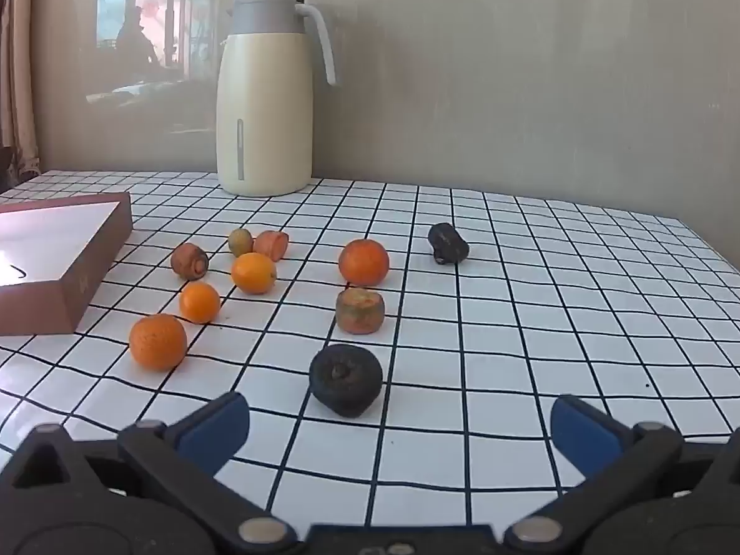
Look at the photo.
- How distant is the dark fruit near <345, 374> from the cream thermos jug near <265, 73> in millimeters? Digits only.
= 424
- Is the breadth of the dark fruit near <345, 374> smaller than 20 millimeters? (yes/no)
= no
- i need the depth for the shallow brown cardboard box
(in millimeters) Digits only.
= 274
